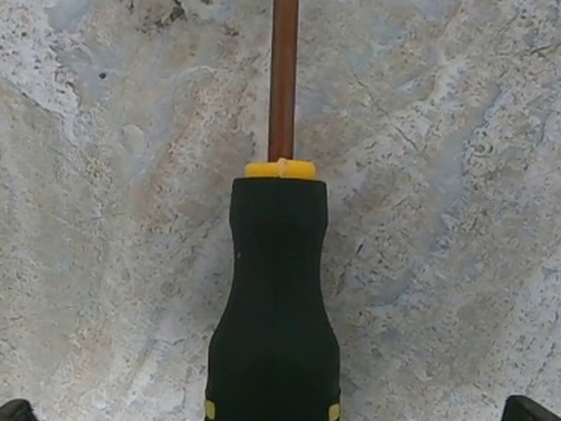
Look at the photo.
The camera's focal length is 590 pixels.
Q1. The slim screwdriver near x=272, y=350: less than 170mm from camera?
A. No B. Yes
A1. B

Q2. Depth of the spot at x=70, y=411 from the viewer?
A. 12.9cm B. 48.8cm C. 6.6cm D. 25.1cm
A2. A

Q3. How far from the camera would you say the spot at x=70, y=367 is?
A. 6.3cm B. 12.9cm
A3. B

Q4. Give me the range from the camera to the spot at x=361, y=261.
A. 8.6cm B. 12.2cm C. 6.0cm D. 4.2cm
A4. B

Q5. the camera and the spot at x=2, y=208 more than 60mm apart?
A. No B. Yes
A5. B

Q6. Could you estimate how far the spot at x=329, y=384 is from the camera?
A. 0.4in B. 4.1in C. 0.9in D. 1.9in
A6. B

